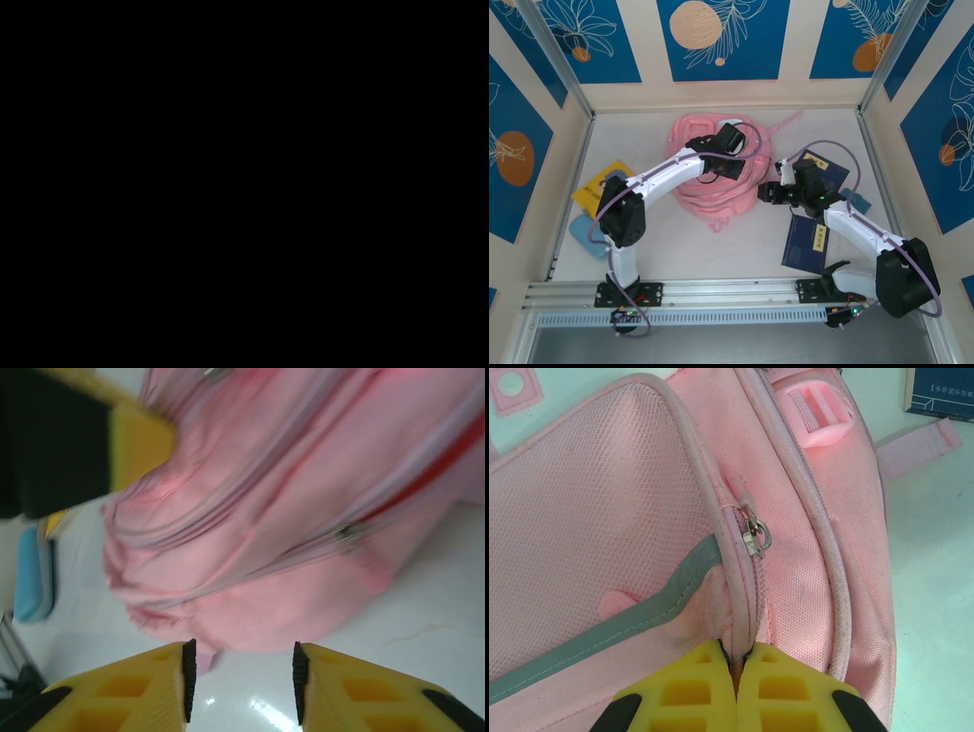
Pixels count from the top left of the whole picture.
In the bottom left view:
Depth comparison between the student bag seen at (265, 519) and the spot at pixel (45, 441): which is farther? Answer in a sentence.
The student bag seen at (265, 519) is further.
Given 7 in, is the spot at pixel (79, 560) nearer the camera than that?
No
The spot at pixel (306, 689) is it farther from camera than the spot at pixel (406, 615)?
No
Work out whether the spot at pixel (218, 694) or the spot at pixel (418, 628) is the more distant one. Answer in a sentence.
I'd go with the spot at pixel (218, 694).
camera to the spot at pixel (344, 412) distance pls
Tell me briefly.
Looks like 4.7 in.
